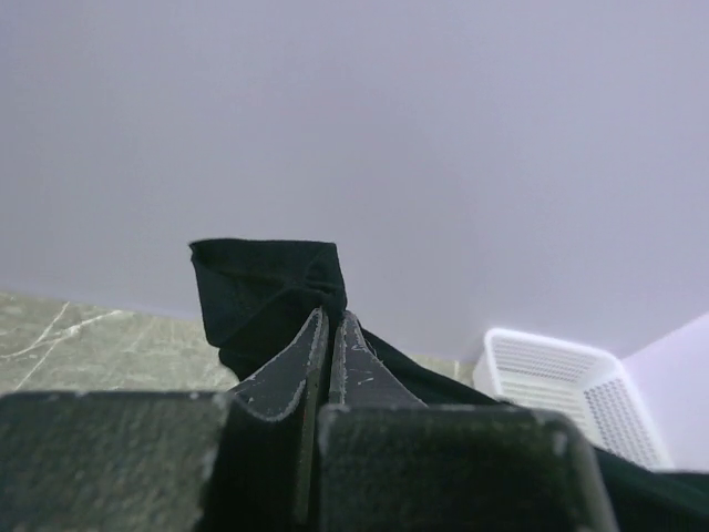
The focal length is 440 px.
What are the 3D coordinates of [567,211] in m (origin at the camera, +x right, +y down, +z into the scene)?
(0.278, -0.075, 0.559)

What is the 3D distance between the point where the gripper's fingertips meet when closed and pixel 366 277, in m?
0.487

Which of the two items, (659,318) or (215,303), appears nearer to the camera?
(215,303)

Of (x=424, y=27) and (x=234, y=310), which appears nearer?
(x=234, y=310)

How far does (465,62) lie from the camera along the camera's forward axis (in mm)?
403

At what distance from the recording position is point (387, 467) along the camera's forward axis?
0.100 ft

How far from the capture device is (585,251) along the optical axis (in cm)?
62.5

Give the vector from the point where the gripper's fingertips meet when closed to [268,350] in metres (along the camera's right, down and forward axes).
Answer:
(-0.030, 0.017, 0.035)

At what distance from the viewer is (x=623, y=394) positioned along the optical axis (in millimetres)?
848

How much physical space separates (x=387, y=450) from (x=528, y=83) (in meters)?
0.469

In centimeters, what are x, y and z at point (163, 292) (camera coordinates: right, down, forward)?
(-27.6, 3.4, 62.8)

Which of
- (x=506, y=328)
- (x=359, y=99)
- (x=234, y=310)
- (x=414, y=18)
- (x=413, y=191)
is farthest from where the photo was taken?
(x=506, y=328)

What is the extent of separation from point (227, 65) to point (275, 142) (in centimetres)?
8.8

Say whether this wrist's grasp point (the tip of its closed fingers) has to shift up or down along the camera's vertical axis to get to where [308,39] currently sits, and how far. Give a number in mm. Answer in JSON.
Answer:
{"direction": "up", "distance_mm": 219}

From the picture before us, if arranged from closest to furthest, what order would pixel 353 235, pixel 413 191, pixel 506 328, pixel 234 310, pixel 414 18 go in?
pixel 234 310 → pixel 414 18 → pixel 413 191 → pixel 353 235 → pixel 506 328

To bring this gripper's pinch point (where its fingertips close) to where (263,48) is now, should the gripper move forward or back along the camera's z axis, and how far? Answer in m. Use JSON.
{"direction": "forward", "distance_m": 0.231}

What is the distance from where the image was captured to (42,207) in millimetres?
497

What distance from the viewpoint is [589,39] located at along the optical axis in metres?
0.394

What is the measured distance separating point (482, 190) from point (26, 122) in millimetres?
488

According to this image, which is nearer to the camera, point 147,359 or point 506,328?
point 147,359

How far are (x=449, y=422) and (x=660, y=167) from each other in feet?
2.020

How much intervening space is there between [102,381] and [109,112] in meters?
0.349

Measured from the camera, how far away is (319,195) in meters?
0.513

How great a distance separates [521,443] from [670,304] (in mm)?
904

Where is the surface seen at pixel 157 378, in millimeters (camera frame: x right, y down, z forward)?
(-271, 152, 598)

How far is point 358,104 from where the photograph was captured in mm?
428

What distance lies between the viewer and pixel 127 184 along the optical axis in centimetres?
48.1
